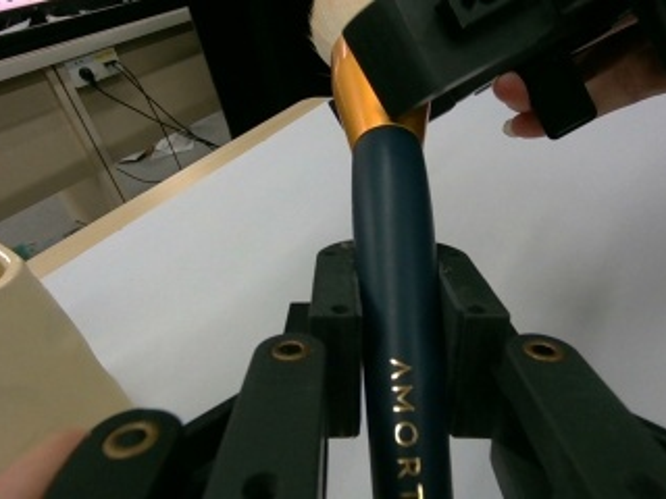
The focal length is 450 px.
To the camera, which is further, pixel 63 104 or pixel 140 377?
pixel 63 104

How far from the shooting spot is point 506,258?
0.286 m

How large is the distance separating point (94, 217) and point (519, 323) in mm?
1945

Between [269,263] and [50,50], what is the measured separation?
1.425m

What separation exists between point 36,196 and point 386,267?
5.581ft

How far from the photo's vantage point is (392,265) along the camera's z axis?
87 mm

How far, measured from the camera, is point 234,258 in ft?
1.143

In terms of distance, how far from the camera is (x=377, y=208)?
9.2 centimetres

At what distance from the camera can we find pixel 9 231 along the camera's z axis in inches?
76.30

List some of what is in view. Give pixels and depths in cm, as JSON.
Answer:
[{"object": "brush", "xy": [400, 312], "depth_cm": 8.4}]

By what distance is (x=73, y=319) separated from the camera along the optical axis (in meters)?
0.324

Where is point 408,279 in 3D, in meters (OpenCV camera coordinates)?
(0.015, 0.006, 0.086)

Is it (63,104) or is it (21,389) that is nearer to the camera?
(21,389)

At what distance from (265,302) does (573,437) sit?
257 millimetres

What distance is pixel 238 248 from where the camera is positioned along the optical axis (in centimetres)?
35.9

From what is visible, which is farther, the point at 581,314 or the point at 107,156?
the point at 107,156

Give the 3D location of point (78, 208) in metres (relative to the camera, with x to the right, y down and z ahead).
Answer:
(-1.054, -0.168, 1.910)

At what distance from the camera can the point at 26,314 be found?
17.1 cm
